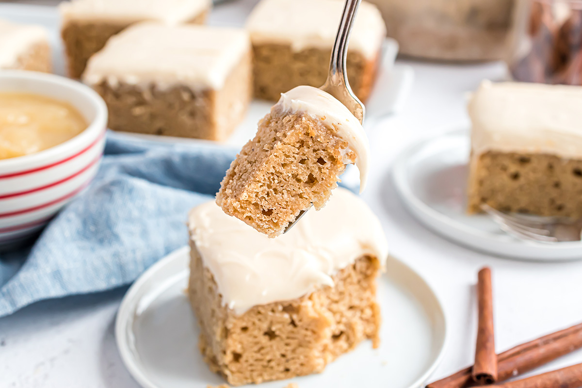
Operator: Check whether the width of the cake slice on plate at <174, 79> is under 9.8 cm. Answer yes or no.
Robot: Yes
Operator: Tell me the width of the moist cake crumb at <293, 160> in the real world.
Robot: 2.9 cm
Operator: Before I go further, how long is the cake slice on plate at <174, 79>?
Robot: 8.1 cm
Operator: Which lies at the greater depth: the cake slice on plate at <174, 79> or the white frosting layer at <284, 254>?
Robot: The cake slice on plate
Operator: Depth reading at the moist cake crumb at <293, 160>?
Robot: 26.5 cm
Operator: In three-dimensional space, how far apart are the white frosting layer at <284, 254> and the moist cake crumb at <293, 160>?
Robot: 4.1 cm
